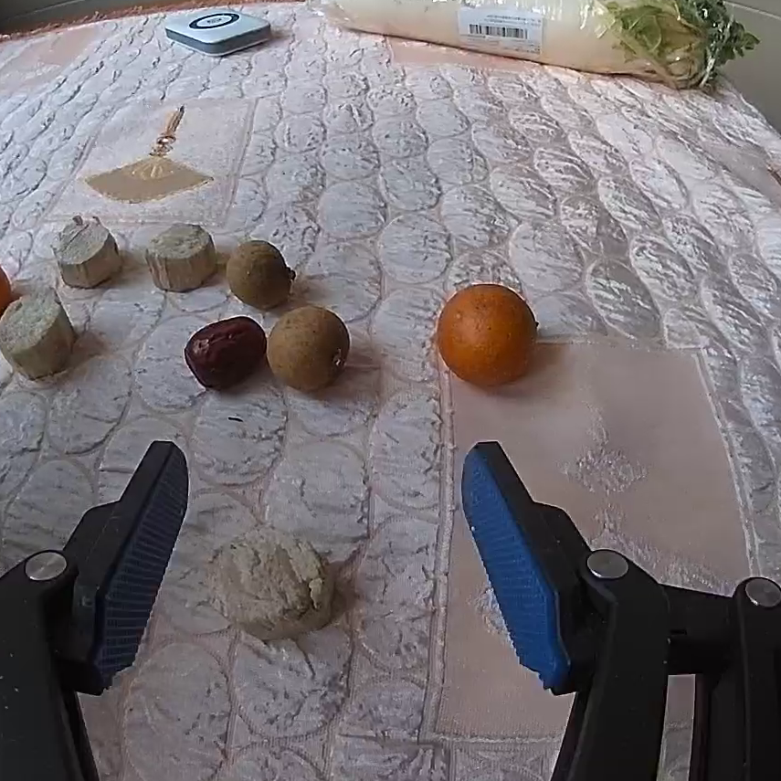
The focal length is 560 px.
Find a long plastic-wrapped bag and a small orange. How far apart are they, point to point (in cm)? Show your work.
Long plastic-wrapped bag: at (542, 15), depth: about 32.1 cm
Small orange: at (486, 324), depth: about 16.6 cm
Gap across the image: about 22.9 cm
Depth gap = 32.1 - 16.6 = 15.5 cm
Distance = sqrt(gap across the image^2 + depth gap^2) = sqrt(22.9^2 + 15.5^2) = 27.7 cm
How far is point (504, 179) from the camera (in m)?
0.261
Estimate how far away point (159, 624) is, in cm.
13.6
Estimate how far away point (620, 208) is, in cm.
24.2
